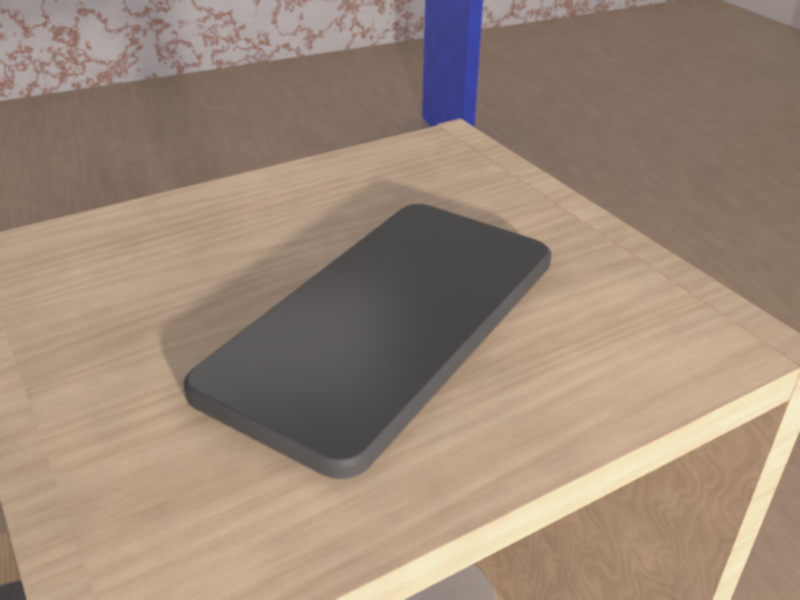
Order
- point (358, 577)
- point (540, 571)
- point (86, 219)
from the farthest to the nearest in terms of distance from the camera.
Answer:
point (540, 571), point (86, 219), point (358, 577)

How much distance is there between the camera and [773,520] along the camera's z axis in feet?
4.908

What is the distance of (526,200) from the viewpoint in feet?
1.269

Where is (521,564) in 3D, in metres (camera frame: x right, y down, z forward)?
(0.077, 0.167, 0.523)

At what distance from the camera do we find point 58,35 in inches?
117.26

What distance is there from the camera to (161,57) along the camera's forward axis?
3179mm

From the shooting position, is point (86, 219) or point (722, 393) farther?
point (86, 219)

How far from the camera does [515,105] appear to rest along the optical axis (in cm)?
302.5

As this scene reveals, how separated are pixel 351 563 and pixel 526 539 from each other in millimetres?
308

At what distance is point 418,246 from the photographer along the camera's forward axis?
13.29 inches

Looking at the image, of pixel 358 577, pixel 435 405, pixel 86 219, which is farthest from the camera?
pixel 86 219

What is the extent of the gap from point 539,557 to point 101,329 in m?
0.311

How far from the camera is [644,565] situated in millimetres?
408

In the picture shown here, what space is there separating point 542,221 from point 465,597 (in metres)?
0.210

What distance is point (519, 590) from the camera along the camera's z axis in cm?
53.6

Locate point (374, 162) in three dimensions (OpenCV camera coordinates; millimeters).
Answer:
(-13, -69, 417)

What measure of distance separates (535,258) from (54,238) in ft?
0.670

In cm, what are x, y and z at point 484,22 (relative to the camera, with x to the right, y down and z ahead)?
(37.9, -124.6, 371.4)

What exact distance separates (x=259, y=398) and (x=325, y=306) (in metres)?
0.053

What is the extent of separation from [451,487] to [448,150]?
0.746 feet

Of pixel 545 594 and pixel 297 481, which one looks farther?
pixel 545 594

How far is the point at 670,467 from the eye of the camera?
0.369 metres
